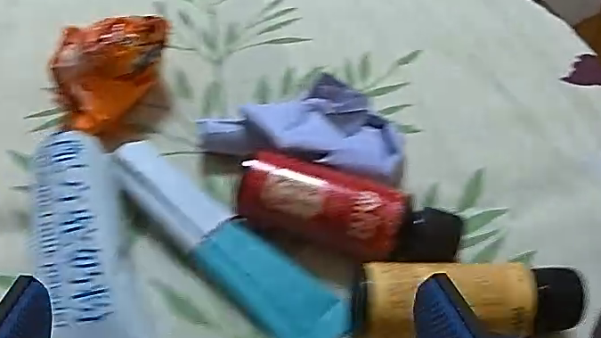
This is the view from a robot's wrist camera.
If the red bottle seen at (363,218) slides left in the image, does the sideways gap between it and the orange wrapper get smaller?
yes
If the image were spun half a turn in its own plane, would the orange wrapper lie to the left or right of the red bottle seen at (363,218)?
right
